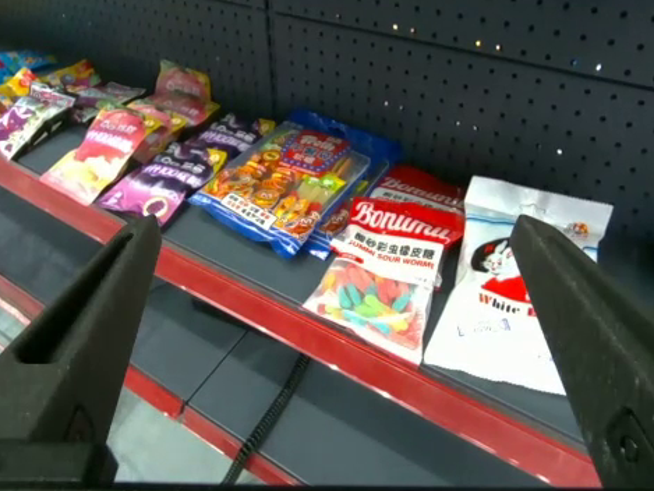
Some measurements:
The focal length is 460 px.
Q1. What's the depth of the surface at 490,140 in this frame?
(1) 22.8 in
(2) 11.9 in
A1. (1) 22.8 in

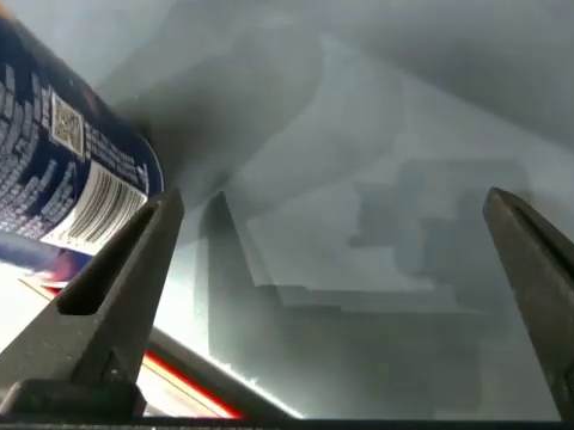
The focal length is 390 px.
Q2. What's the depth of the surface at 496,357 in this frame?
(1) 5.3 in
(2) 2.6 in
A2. (1) 5.3 in

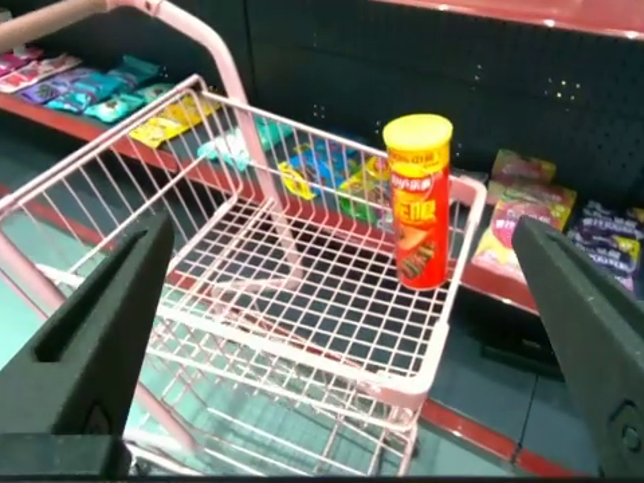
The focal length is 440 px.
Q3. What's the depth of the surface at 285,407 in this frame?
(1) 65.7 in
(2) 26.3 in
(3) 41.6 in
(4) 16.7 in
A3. (3) 41.6 in

